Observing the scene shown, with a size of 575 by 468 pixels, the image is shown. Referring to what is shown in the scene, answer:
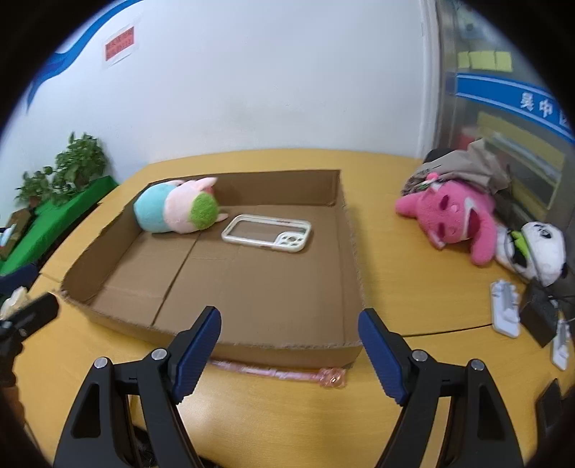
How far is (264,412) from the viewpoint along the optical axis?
0.592ft

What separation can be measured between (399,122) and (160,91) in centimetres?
105.0

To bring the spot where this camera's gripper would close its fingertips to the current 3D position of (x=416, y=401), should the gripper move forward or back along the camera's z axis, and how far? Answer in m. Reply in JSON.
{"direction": "back", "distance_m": 0.080}

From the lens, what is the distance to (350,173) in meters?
0.625

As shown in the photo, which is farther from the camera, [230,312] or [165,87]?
[165,87]

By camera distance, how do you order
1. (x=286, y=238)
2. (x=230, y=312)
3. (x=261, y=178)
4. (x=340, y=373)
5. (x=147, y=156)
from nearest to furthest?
(x=340, y=373) → (x=230, y=312) → (x=286, y=238) → (x=261, y=178) → (x=147, y=156)

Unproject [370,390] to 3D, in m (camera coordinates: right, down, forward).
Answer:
(0.088, 0.150, 0.191)

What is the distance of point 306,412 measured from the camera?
0.180 metres

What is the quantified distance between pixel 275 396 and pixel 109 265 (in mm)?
383

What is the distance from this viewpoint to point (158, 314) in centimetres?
26.9

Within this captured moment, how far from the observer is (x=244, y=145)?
0.864 metres

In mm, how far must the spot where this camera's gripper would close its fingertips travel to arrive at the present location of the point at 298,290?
170

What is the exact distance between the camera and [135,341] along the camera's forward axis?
0.777 ft

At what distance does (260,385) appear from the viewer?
205 mm

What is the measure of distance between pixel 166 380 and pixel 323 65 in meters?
0.935

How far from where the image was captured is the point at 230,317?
26.8 cm

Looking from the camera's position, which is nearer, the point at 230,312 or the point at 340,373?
the point at 340,373

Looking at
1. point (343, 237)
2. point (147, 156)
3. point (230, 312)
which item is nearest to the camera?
point (230, 312)

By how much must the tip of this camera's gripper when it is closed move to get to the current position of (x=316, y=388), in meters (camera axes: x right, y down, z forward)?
(0.028, 0.109, 0.071)

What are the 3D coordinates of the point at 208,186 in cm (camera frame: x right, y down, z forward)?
(-14.7, -11.5, 37.8)

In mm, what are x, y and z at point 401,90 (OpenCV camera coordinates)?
(444, -626, 622)

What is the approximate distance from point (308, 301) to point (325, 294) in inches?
1.01

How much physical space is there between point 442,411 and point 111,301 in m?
0.499

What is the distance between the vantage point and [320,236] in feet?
1.259

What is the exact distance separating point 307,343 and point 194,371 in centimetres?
18.3

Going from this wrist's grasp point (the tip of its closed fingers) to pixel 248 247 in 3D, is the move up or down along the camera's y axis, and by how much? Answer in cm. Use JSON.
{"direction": "up", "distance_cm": 4.0}

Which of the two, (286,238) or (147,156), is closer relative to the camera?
(286,238)
